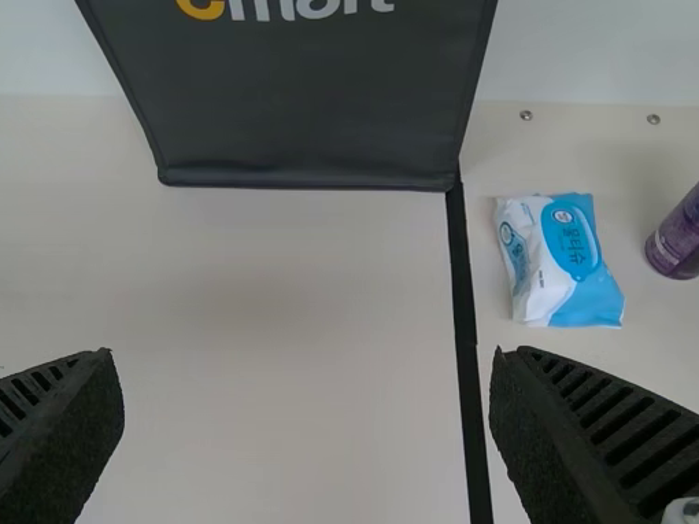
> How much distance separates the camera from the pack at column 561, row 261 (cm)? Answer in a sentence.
That's 44.1 cm.
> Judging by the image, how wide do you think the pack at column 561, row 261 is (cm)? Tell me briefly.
Looks like 8.1 cm.
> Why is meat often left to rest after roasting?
Resting lets the juices settle back through the meat so it stays moist when cut.
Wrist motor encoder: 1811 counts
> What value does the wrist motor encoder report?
1811 counts
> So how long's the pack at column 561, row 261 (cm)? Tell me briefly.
close to 12.1 cm
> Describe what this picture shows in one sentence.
Two dark, ridged gripper fingers reach over a pale surface with a blue and white pack, part of a purple container, a black strip and a dark panel with partly cut-off lettering.
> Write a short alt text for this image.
A robot gripper's view of a light surface with a few items on the right and a dark panel at the top.
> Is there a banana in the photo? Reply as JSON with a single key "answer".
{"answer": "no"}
